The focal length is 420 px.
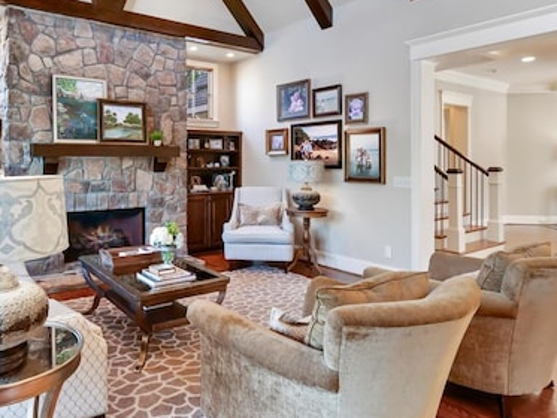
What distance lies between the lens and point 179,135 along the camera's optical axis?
5.65 m

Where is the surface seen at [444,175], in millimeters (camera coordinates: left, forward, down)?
(-2114, 5979, -483)

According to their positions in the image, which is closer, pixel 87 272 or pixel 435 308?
pixel 435 308

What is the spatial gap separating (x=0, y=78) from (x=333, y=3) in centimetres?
421

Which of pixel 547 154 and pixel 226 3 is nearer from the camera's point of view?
pixel 226 3

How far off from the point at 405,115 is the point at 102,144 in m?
3.53

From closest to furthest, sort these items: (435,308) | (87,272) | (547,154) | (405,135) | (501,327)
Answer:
(435,308), (501,327), (87,272), (405,135), (547,154)

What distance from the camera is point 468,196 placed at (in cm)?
725

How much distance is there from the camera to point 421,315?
1.51 metres

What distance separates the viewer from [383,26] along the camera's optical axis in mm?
4937

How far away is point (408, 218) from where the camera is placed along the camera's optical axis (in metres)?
4.96

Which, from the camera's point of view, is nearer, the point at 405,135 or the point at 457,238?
the point at 405,135

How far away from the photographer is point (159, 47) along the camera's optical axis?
17.4ft

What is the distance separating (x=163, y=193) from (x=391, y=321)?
4541 mm

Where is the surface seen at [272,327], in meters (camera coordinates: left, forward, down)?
(0.04, 1.91, 0.50)

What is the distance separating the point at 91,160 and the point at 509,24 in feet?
15.0

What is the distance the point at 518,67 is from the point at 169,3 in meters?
5.41

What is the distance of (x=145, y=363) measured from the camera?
9.27ft

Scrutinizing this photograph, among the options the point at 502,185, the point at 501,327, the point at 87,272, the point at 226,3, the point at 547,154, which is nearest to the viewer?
the point at 501,327

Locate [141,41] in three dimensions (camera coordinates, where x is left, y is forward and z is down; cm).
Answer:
(180, 513, -220)

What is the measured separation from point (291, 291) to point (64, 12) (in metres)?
4.03

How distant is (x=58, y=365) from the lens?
1402 mm

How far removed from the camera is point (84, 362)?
1.93 meters
